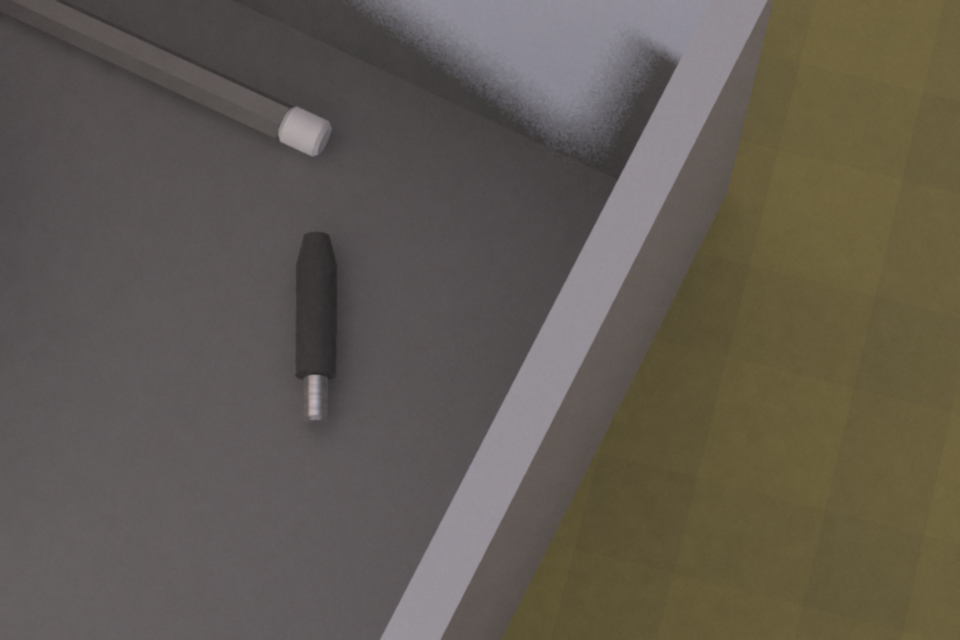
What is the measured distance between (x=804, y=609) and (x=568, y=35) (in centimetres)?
14.0

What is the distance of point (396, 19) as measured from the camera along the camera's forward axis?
684 mm

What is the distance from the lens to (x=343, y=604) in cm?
67.7

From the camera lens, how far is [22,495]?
684 millimetres

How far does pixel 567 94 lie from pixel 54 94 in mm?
124

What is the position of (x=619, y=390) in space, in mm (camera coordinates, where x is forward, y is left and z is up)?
(676, -31, -16)

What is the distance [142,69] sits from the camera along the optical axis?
2.328 feet

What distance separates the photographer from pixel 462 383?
69.3cm

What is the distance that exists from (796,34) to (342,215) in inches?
4.58

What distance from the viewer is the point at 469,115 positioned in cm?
71.3

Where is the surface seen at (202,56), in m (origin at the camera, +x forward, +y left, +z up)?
(0.718, 0.065, 0.062)

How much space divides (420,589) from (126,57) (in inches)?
7.85

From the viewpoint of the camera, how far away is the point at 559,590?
682mm

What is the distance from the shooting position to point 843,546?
0.685 meters
